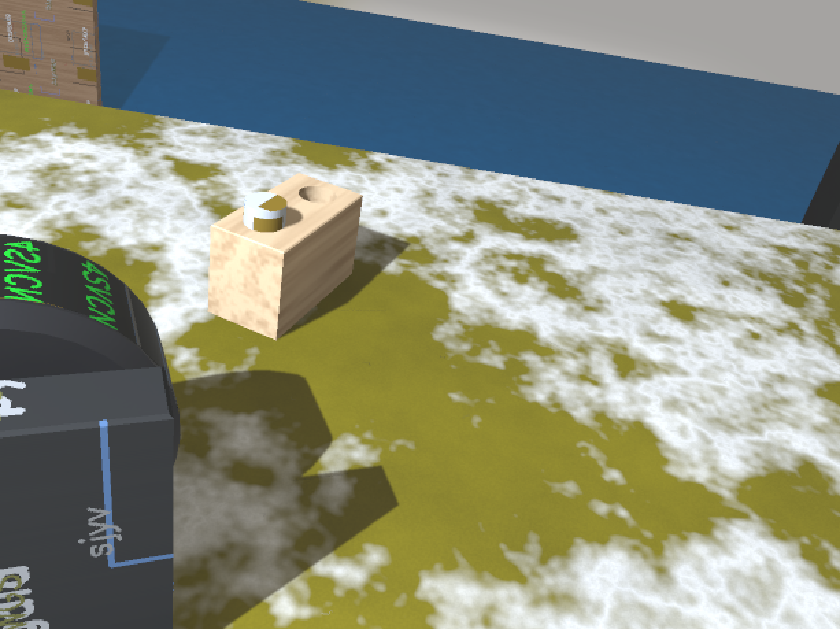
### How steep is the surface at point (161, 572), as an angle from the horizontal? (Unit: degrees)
90

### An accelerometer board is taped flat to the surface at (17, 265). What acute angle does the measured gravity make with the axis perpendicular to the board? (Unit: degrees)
17

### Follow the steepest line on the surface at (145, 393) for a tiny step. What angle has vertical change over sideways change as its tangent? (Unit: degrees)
0

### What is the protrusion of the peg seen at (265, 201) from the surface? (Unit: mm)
9

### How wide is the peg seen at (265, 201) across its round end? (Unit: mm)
16

